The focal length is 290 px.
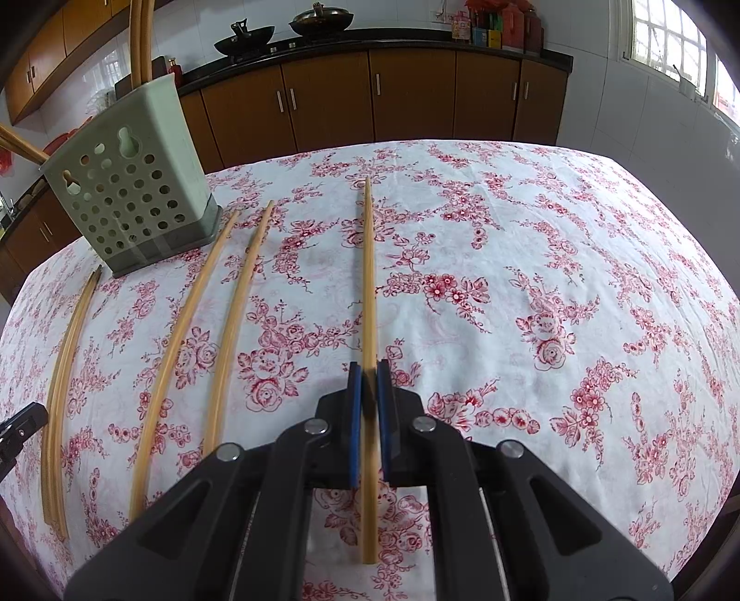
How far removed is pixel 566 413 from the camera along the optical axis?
106 mm

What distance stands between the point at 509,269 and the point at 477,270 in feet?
0.077

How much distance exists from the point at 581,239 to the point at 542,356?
131 millimetres

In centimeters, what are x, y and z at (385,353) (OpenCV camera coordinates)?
(0.8, 2.5, 13.6)

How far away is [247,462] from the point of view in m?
0.066

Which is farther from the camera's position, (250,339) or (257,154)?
(257,154)

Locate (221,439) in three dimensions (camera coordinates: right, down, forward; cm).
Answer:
(-7.0, 6.6, 11.1)

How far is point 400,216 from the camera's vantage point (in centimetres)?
20.5

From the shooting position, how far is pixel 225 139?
103.9 centimetres

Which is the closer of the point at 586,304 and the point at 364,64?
the point at 586,304

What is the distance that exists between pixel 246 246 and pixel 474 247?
0.163 metres

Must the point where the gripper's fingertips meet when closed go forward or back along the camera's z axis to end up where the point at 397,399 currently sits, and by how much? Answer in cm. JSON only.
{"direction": "back", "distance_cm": 3.5}

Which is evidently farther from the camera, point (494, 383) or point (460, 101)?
point (460, 101)

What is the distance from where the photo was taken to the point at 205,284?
0.174 metres

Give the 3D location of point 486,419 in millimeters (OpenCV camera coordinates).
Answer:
(52, 52, 111)

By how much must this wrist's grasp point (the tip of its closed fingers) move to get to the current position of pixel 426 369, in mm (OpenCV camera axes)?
(26, -5, 0)

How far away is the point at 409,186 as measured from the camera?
0.765 feet

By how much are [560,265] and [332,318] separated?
159 millimetres

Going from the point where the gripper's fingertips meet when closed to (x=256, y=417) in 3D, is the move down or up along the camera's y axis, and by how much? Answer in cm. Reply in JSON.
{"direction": "down", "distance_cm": 1.8}

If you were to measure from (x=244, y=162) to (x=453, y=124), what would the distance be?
41.49 inches

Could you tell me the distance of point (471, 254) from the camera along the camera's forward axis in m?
0.176

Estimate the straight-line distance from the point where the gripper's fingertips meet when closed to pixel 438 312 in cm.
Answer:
5.1

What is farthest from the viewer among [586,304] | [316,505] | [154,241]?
[154,241]

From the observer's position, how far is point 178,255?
0.200 meters

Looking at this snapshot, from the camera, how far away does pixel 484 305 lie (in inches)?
5.88

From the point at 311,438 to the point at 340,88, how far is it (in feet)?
4.377

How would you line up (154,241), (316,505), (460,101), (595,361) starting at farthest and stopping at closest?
(460,101), (154,241), (595,361), (316,505)
